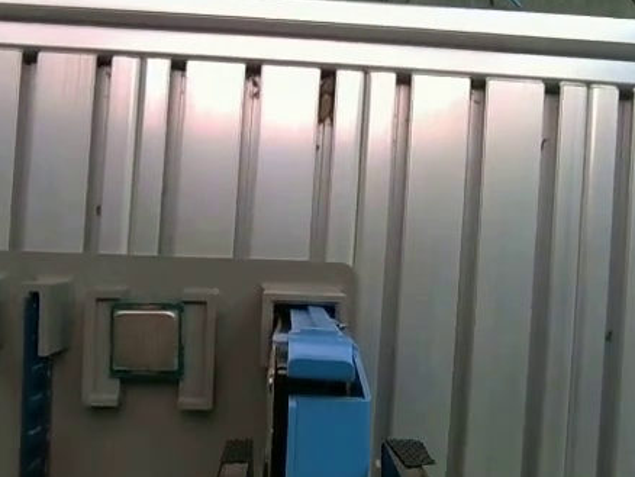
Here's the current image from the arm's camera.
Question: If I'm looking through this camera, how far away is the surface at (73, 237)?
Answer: Approximately 298 millimetres

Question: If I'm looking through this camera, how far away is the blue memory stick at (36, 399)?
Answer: Approximately 269 millimetres

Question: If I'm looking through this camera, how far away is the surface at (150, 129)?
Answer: Approximately 302 millimetres

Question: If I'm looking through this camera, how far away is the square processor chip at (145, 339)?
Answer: Approximately 277 millimetres

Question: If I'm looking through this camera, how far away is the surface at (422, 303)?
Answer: Approximately 308 millimetres

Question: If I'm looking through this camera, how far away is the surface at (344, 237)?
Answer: Approximately 306 millimetres

